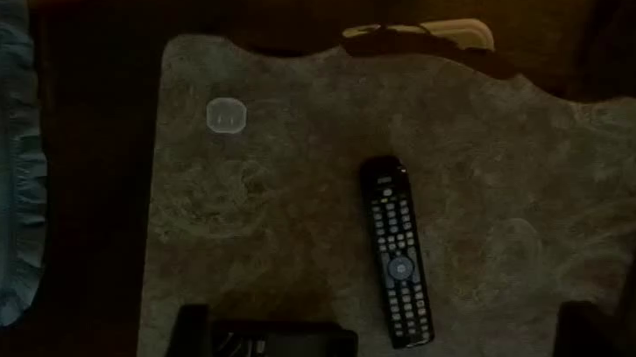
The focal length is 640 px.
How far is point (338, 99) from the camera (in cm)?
64.6
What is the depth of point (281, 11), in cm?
109.8
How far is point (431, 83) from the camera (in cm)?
64.2
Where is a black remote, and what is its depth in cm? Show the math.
Pixel: (385, 183)
Edges: (380, 156), (414, 346)
Apparent size = √((414 − 380)² + (346 − 156)²) = 193 px
Physical size ≈ 21.0 cm
Depth = focal length × physical size / apparent size = 640 × 21.0 / 193 = 69.6 cm
